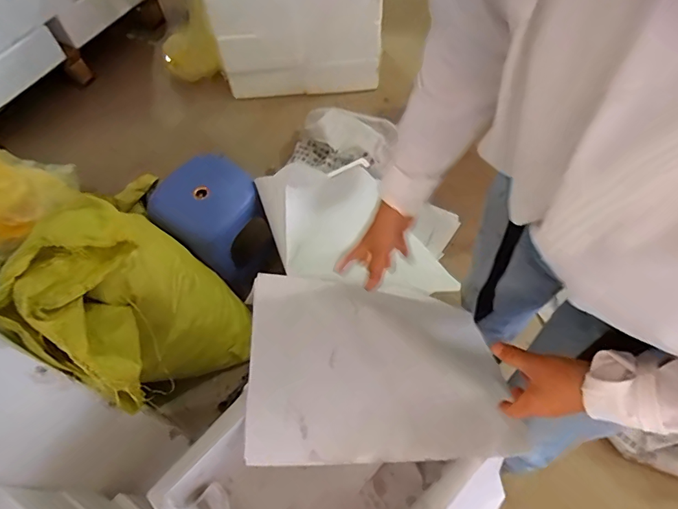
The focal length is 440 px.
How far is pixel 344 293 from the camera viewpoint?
2.309 ft

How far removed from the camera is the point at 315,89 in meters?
1.775

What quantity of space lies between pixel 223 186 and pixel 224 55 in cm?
61.2

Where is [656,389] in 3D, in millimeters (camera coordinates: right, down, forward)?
(252, 107, 347)

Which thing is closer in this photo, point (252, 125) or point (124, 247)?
point (124, 247)

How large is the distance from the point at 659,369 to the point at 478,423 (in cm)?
27.0

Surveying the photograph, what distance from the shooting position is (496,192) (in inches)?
22.44

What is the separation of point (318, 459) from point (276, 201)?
744 mm

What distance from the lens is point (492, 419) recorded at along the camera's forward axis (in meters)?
0.584

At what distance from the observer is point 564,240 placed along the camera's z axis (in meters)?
0.251

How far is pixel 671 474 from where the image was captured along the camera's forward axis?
3.280 feet

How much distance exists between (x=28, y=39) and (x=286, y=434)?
176.6 cm

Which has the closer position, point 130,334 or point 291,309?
point 291,309

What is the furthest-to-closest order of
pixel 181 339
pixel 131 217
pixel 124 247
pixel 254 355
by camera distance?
pixel 181 339, pixel 131 217, pixel 124 247, pixel 254 355

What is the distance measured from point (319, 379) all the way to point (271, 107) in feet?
4.454

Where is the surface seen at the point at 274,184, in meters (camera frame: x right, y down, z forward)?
(-0.179, -0.193, 1.223)

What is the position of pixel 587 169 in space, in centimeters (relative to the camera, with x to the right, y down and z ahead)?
(12.5, -4.2, 22.3)

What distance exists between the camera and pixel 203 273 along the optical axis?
41.99 inches

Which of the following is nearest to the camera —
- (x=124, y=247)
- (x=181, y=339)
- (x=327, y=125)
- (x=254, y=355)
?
(x=254, y=355)

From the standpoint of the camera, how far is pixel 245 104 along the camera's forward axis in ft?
5.620

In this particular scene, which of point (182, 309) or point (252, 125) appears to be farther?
point (252, 125)

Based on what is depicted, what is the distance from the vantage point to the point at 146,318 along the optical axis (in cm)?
85.1

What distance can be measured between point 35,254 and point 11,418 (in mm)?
224
